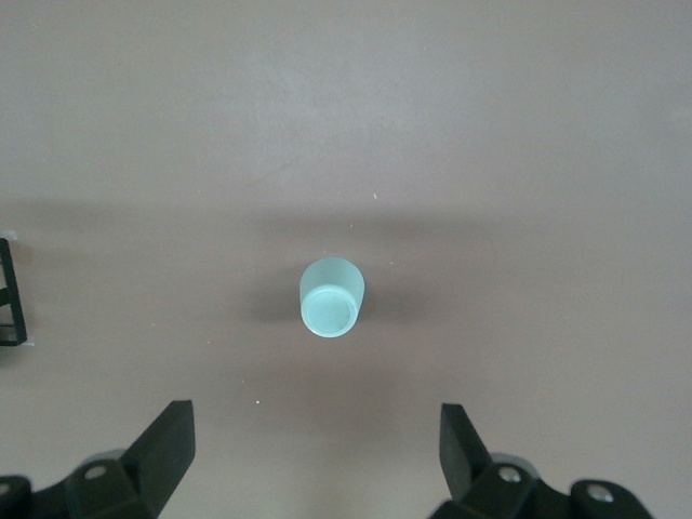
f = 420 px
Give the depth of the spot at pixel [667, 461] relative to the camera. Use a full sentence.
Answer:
The spot at pixel [667, 461] has a depth from the camera of 21.9 inches.
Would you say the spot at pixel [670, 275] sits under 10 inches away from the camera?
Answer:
No
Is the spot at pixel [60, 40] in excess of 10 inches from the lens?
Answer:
Yes
